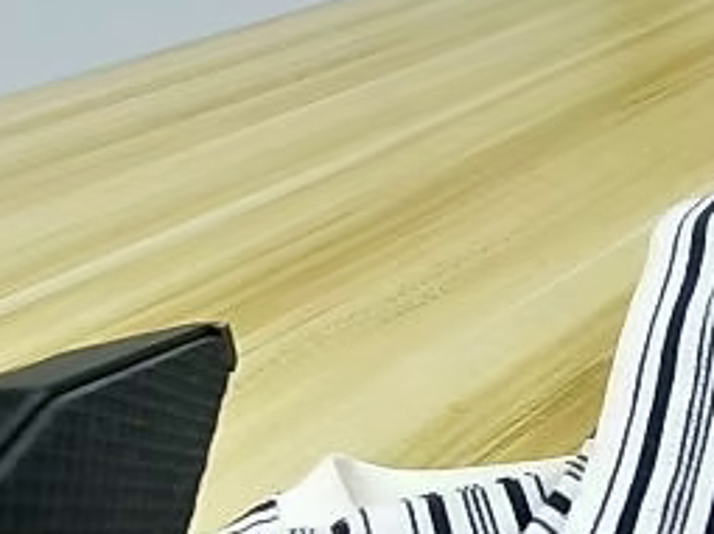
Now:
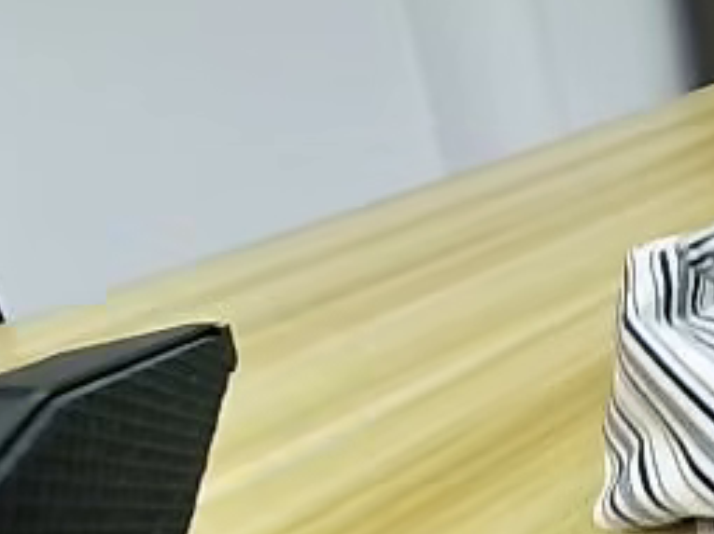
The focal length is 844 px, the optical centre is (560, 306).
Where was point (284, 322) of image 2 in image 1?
[158, 130]
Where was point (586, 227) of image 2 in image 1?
[481, 39]
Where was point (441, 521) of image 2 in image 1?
[320, 285]
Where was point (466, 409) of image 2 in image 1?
[349, 194]
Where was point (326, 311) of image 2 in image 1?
[204, 118]
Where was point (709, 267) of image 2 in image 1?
moved
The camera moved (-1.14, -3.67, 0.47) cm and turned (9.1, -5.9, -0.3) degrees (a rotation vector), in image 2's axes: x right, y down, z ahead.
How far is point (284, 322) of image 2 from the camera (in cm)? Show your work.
Same point in image 1: (158, 130)
Lens distortion: small
Corrected for the turn = (158, 130) rotated by (-9.1, 5.9, 0.3) degrees = (267, 269)
Parallax in y = 269 - 322 = -53 px
Pixels from centre = 269 - 306 = -37 px
Depth = (focal length · move down - pixels from centre · move ahead) / parallax = (844 · (-3.67) - (-37) · 0.47) / (-53) = (-3097.48 - (-17.39)) / (-53) = -3080.09 / (-53) = 58.1 cm
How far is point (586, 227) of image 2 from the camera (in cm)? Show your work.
Same point in image 1: (481, 39)
Lens distortion: small
Corrected for the turn = (481, 39) rotated by (-9.1, 5.9, 0.3) degrees = (571, 181)
Parallax in y = 181 - 227 = -46 px
Pixels from centre = 181 - 306 = -125 px
Depth = (focal length · move down - pixels from centre · move ahead) / parallax = (844 · (-3.67) - (-125) · 0.47) / (-46) = (-3097.48 - (-58.75)) / (-46) = -3038.73 / (-46) = 66.1 cm
